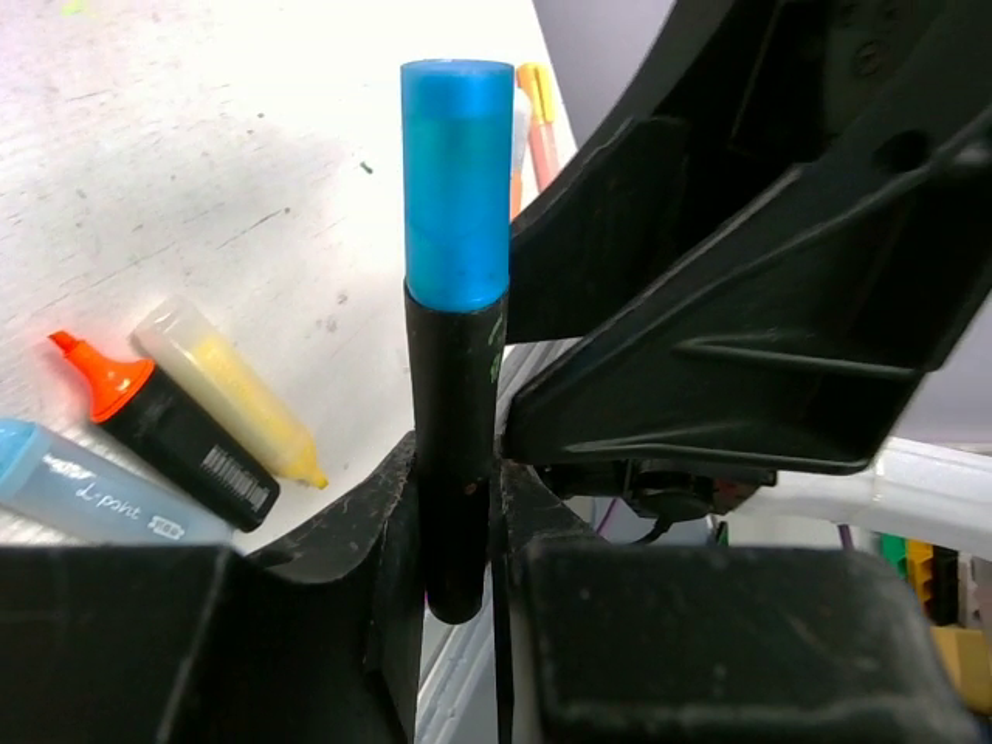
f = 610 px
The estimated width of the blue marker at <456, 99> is 0.015 metres.
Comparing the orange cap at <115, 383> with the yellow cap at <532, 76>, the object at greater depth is the yellow cap.
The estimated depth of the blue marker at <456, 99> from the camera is 0.076 metres.
